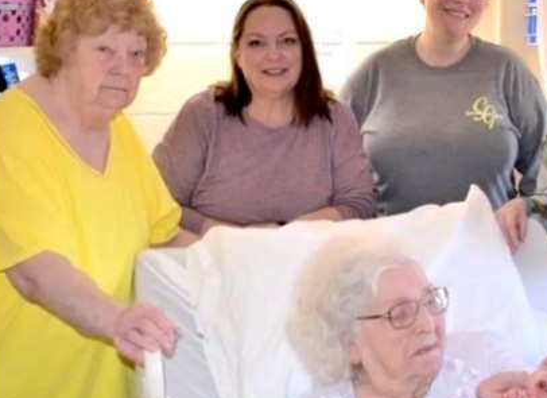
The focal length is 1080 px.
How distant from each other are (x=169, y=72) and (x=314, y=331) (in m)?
1.90

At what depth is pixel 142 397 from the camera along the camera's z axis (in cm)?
166

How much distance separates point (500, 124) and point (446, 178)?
19 centimetres

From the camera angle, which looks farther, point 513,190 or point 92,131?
point 513,190

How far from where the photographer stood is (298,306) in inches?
73.3

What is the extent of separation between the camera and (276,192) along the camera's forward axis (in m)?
2.44

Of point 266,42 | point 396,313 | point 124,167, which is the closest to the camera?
point 396,313

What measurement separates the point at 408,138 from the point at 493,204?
0.27m

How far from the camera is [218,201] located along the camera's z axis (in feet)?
8.00

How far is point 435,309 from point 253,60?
917 millimetres

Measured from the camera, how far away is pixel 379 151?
2.67m

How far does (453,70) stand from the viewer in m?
2.67

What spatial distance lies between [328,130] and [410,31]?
1233 mm

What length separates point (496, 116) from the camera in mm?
2645

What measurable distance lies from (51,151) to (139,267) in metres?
0.30

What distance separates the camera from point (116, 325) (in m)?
1.70

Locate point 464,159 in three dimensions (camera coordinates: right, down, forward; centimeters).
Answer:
(47, -10, 263)

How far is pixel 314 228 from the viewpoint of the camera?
2065mm

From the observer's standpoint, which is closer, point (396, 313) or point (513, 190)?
point (396, 313)

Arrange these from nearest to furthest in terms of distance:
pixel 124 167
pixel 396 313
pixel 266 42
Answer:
1. pixel 396 313
2. pixel 124 167
3. pixel 266 42

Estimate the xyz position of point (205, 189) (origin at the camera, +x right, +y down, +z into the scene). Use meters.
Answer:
(-0.15, -0.02, 2.46)

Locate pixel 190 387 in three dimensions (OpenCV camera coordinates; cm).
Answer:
(-14, 33, 187)

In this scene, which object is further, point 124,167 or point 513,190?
point 513,190
